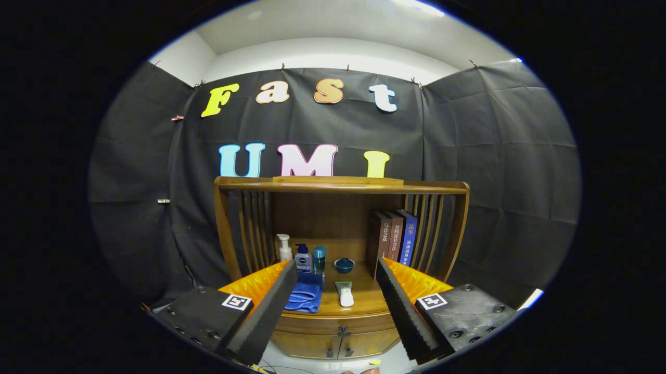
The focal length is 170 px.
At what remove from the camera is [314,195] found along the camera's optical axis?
64.9cm

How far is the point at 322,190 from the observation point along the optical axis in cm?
29.8

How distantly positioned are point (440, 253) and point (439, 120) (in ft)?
3.267

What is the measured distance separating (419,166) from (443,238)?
1.798 ft

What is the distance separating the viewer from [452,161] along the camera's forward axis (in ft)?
2.756

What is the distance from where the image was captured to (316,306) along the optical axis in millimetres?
347

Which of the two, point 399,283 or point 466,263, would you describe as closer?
point 399,283

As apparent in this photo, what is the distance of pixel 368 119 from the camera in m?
0.935

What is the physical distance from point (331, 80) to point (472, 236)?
139.5cm

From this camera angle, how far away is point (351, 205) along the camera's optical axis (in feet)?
2.162

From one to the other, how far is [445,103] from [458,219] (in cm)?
100.0

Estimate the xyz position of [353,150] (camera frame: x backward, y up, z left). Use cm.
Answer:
(-94.6, 28.4, -9.1)

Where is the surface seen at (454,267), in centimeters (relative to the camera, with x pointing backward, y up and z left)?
(-75.6, -51.4, -71.2)

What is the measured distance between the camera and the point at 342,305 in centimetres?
38.0

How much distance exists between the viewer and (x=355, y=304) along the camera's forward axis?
39.1 centimetres

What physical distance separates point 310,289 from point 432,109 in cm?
134.0

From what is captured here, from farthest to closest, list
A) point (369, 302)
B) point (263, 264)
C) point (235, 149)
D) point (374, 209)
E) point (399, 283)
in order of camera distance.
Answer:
point (235, 149) → point (374, 209) → point (263, 264) → point (369, 302) → point (399, 283)

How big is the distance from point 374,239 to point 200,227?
115.0cm

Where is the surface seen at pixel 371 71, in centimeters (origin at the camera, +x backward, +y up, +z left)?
(-92.2, 104.3, -25.3)

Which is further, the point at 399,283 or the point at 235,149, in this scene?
the point at 235,149

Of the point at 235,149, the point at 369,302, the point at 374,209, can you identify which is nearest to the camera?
the point at 369,302

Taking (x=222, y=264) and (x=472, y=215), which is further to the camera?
(x=222, y=264)

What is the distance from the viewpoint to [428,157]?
994mm
